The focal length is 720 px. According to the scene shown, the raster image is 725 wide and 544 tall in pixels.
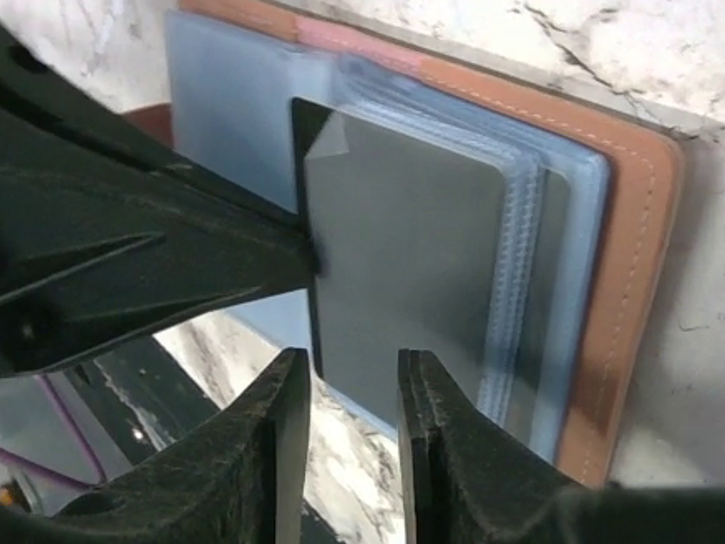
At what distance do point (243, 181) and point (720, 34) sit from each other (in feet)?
0.428

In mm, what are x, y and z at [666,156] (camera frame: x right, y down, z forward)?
(48, -18, 112)

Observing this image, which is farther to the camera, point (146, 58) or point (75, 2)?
point (75, 2)

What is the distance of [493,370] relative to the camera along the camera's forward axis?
6.02 inches

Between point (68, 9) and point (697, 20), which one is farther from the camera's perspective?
point (68, 9)

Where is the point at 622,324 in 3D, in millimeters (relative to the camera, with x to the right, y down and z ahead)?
(47, 9, 128)

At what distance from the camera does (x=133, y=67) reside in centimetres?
26.8

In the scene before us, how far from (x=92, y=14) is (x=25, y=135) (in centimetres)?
14.9

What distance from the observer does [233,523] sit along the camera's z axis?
72 millimetres

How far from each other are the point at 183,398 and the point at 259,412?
251mm

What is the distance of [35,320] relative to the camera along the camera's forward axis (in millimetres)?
185

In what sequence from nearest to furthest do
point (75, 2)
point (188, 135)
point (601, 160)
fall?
point (601, 160) → point (188, 135) → point (75, 2)

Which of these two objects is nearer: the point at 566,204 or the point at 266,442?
the point at 266,442

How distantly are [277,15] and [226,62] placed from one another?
0.022m

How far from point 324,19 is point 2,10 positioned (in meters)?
0.261

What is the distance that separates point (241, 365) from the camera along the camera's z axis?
0.918ft

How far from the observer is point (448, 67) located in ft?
0.469

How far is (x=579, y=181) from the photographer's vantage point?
0.122m

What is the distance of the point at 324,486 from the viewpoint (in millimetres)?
260

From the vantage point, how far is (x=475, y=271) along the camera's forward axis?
0.147 metres

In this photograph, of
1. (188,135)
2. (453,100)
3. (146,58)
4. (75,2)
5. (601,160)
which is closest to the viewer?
(601,160)

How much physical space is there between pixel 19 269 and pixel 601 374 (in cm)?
13.5

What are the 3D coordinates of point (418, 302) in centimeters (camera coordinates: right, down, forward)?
(1.3, 0.7, 16.4)
